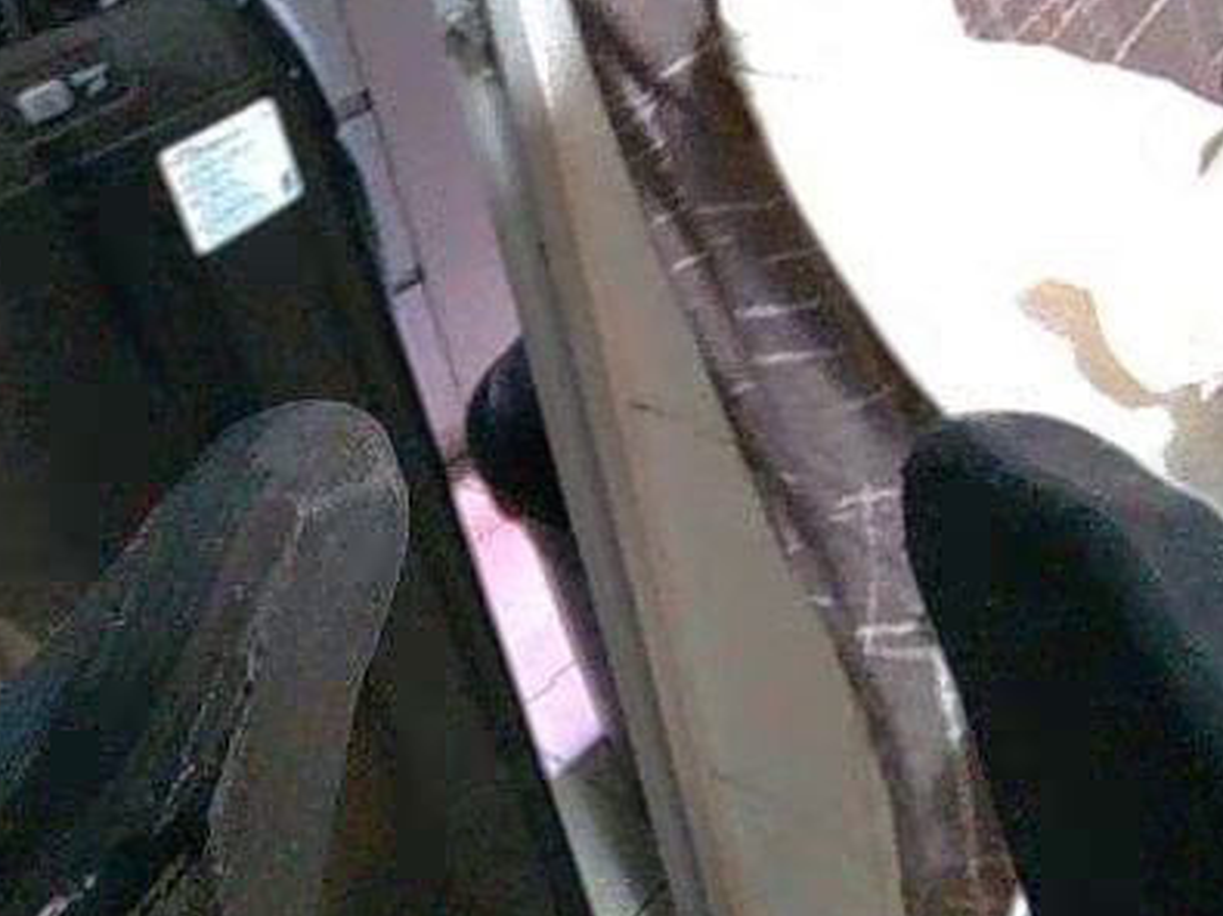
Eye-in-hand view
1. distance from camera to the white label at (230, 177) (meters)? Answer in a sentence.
The camera sees the white label at (230, 177) at a depth of 0.526m.
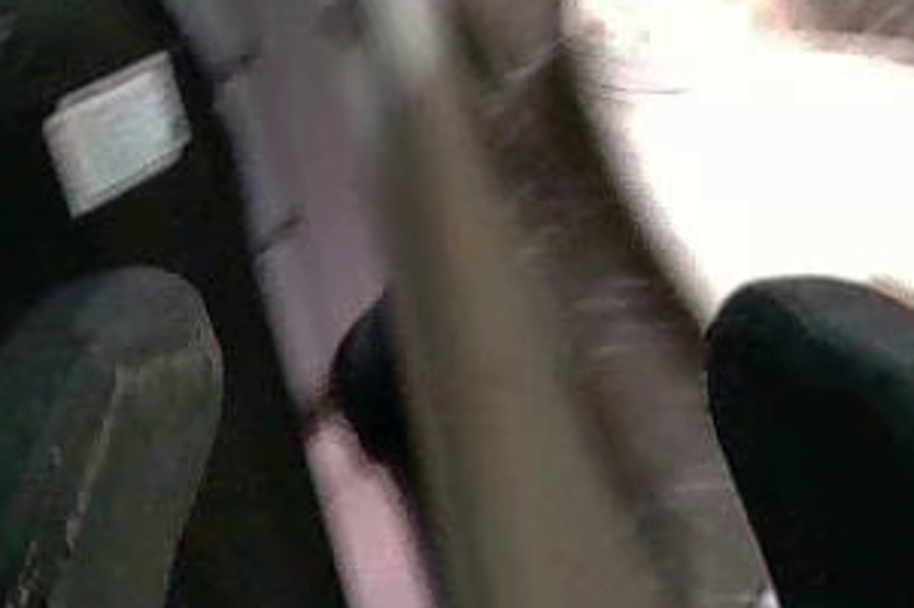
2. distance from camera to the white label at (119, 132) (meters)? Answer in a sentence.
The camera sees the white label at (119, 132) at a depth of 0.551m.
